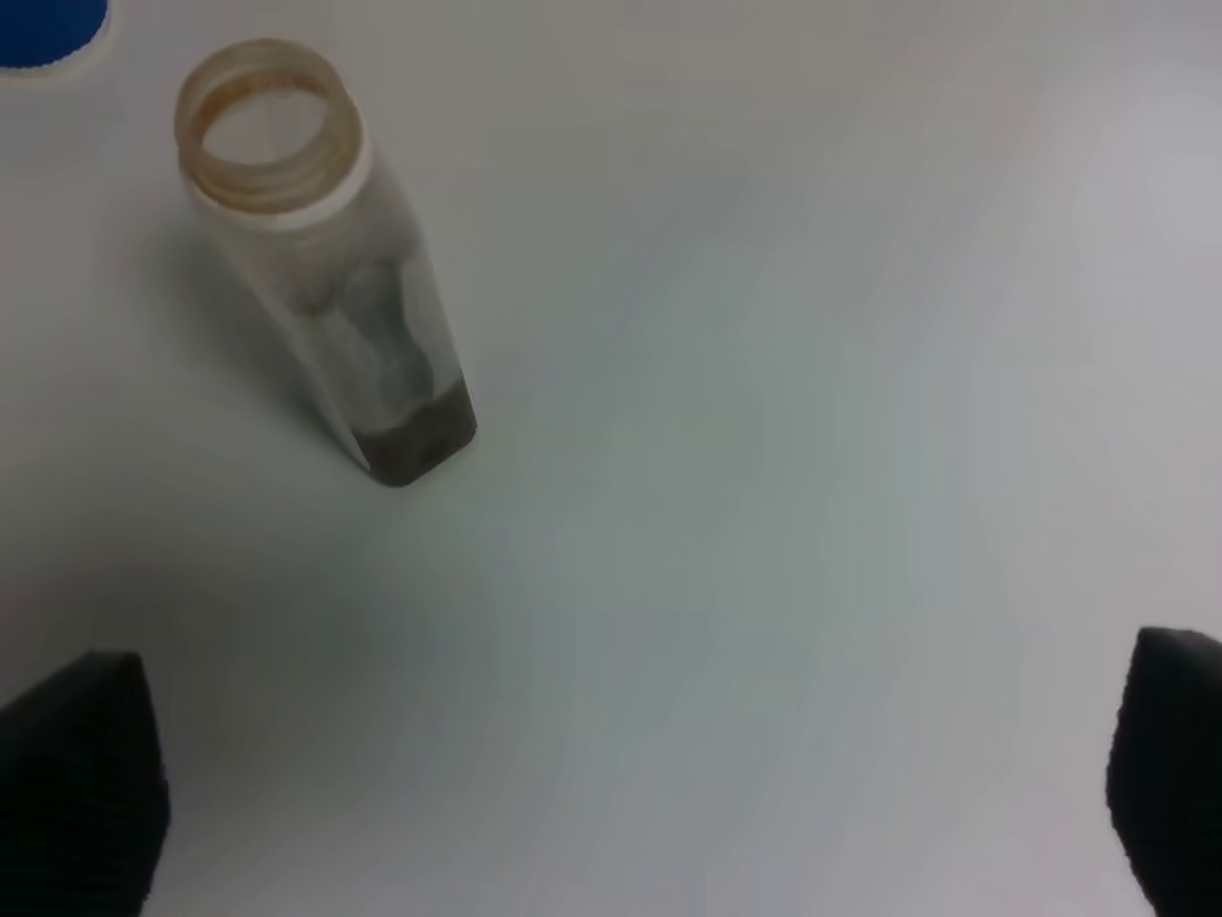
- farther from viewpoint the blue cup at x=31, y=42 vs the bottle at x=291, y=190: The blue cup.
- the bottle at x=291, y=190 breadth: 1.6 inches.
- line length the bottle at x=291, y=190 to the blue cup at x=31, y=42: 10.3 inches.
